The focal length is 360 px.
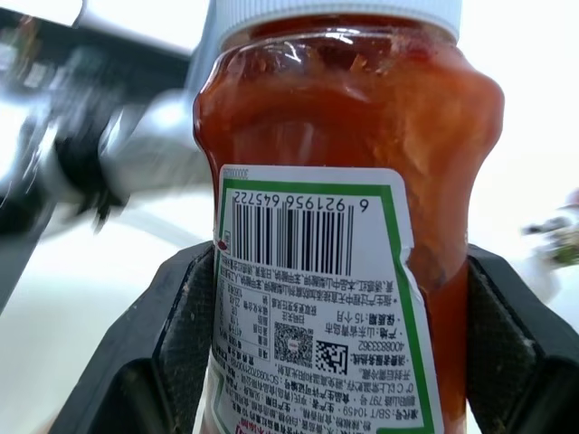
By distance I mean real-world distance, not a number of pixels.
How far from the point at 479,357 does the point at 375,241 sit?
1.36 inches

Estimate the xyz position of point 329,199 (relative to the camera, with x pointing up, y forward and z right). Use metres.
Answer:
(0.003, 0.061, 0.007)

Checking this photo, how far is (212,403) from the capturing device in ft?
0.274

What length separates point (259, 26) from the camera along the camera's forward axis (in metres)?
0.067

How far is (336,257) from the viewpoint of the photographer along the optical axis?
62 millimetres

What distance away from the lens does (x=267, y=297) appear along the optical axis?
0.068 m

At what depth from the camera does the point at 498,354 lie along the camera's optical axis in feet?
0.211

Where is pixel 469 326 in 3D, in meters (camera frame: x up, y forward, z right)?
(-0.023, 0.073, 0.038)

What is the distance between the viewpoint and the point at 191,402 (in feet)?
0.249

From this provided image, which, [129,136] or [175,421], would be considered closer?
[175,421]

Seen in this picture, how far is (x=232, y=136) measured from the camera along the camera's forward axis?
0.070 m

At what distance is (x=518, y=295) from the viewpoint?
66 millimetres

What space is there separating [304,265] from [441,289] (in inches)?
1.02

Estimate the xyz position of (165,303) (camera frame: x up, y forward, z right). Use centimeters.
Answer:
(-1.6, 6.7, -2.3)

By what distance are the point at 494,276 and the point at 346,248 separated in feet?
0.109

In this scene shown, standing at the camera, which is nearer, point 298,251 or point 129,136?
point 298,251

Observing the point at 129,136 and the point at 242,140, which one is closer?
the point at 242,140

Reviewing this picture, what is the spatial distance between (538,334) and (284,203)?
47mm

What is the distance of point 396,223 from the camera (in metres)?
0.060

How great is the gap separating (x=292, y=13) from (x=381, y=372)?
6.6 cm
